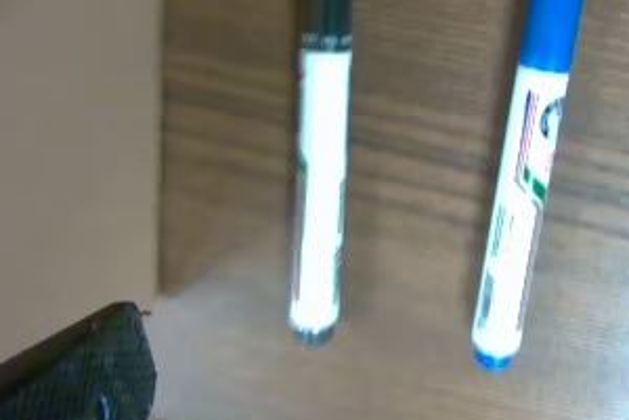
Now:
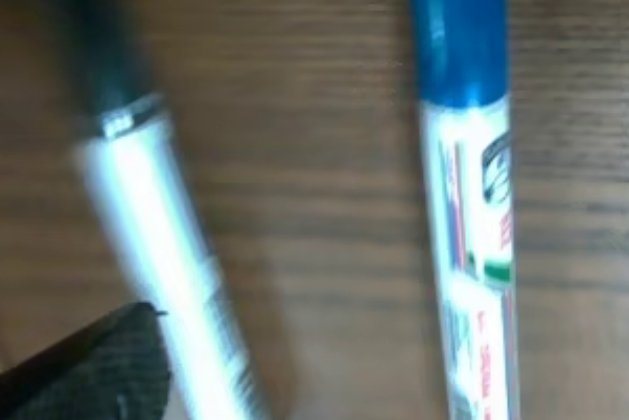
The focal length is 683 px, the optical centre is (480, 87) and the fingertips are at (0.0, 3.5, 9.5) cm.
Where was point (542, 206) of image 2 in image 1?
[570, 161]
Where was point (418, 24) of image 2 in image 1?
[528, 19]
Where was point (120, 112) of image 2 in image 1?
[333, 40]
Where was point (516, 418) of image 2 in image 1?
[522, 317]
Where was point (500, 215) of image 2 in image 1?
[549, 150]
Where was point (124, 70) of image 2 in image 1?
[344, 18]
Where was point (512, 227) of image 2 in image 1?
[551, 166]
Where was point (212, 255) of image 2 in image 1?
[347, 155]
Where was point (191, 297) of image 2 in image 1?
[331, 173]
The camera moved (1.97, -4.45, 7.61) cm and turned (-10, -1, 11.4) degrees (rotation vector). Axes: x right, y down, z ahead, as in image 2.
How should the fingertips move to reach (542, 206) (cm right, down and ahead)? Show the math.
Same point in image 1: (570, 161)
Lens distortion: small
Without the rotation = (570, 161) rotated by (10, 1, -11.4) degrees = (583, 22)
Disparity in y = 22 − 206 = -184 px
Pixels from centre = 22 − 87 = -65 px
Depth = (focal length × move down − pixels from centre × move ahead) ÷ disparity = (683 × (-4.45) − (-65) × 7.61) ÷ (-184) = (-3039.35 − (-494.65)) ÷ (-184) = -2544.7 ÷ (-184) = 13.8 cm
Right of the camera = (x − centre x) × depth ÷ focal length = (542 − 480) × 13.8 ÷ 683 = 1.3 cm
Down from the camera = (y − centre y) × depth ÷ focal length = (206 − 87) × 13.8 ÷ 683 = 2.4 cm
Offset = (right, down, depth) − fingertips = (1.3, 2.4, 13.8) − (0.0, 3.5, 9.5) = (1.3, -1.1, 4.3) cm
Would closing now pinch that exact spot? no
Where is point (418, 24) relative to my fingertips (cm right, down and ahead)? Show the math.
Same point in image 1: (528, 19)
Lens distortion: small
Without the rotation = (528, 19) rotated by (10, 1, -11.4) degrees = (515, -114)
Disparity in y = -114 − 24 = -138 px
Pixels from centre = -114 − 87 = -201 px
Depth = (focal length × move down − pixels from centre × move ahead) ÷ disparity = (683 × (-4.45) − (-201) × 7.61) ÷ (-138) = (-3039.35 − (-1529.61)) ÷ (-138) = -1509.74 ÷ (-138) = 10.9 cm
Right of the camera = (x − centre x) × depth ÷ focal length = (418 − 480) × 10.9 ÷ 683 = -1.0 cm
Down from the camera = (y − centre y) × depth ÷ focal length = (24 − 87) × 10.9 ÷ 683 = -1.0 cm
Offset = (right, down, depth) − fingertips = (-1.0, -1.0, 10.9) − (0.0, 3.5, 9.5) = (-1.0, -4.5, 1.4) cm
Would closing now pinch that exact spot? no
